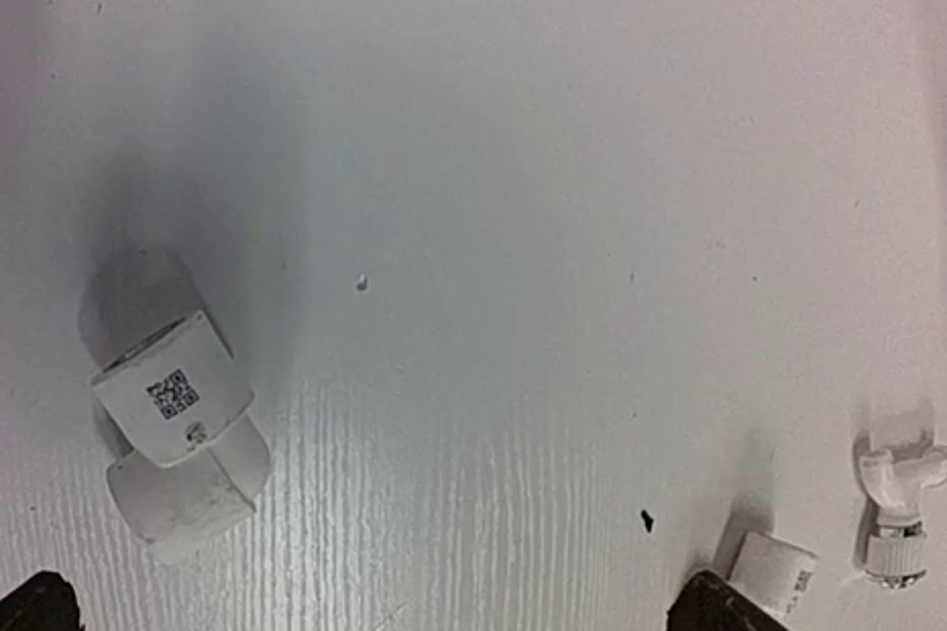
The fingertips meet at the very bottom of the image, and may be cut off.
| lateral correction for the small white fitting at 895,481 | right |
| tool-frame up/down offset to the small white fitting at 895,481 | 0.16 m down |
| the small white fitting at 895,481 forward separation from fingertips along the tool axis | 0.16 m |
